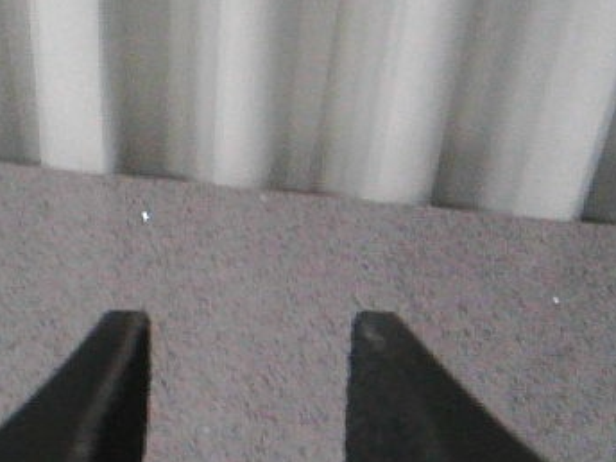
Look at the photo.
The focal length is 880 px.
- range to the surface at column 461, row 400: 97 mm
- range to the surface at column 108, row 133: 683 mm
- range to the surface at column 448, row 235: 680 mm
- range to the surface at column 366, row 436: 114 mm
- range to the surface at column 307, row 384: 544 mm
